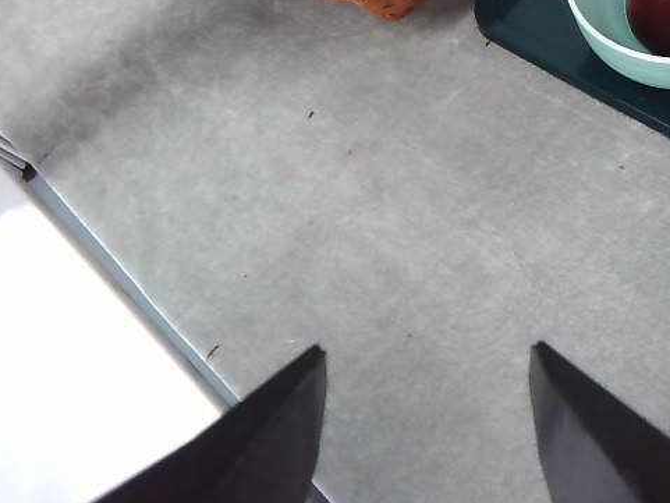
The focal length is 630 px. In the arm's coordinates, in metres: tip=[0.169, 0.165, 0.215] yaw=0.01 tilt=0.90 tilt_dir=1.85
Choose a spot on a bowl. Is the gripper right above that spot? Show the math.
Bowl: at (595, 9)
Spot straight below the gripper: (558, 468)
Error right in the picture ≈ 0.046 m
Error up in the picture ≈ 0.228 m
Picture right, in the arm's axes = (cos(yaw), sin(yaw)) = (cos(0.01), sin(0.01)) = (1.000, 0.010)
Picture up, in the arm's axes = (-sin(yaw), cos(yaw)) = (-0.010, 1.000)
Move = error right · picture right + error up · picture up = 0.046 · (1.000, 0.010) + 0.228 · (-0.010, 1.000) = (0.044, 0.228) m
Target = tip + move = (0.169, 0.165) + (0.044, 0.228) = (0.213, 0.393) m
Length of the move = √(0.044² + 0.228²) = 0.232 m
Lined up (within 0.02 m)? 0.232 ≥ 0.02, so no
